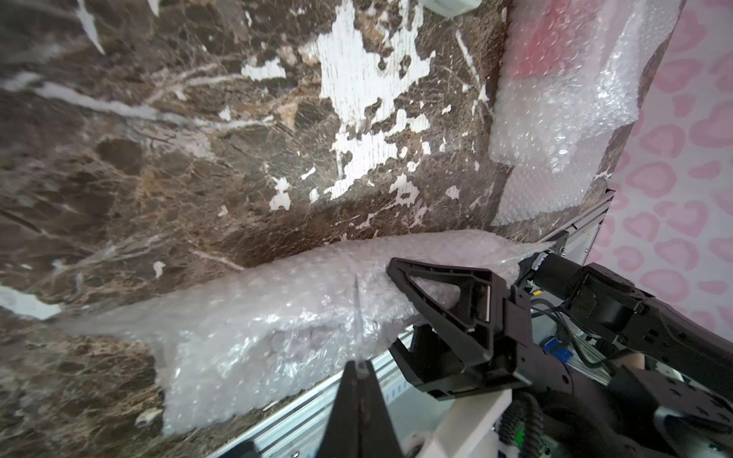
distance from camera to the point at 71,437? Maybe 15.9 centimetres.
Say which is more distant from the camera: the point at 151,194 or the point at 375,320. The point at 375,320, I'd say.
Next, the distance between the point at 112,27 and the point at 543,191. I get 46.5 centimetres.
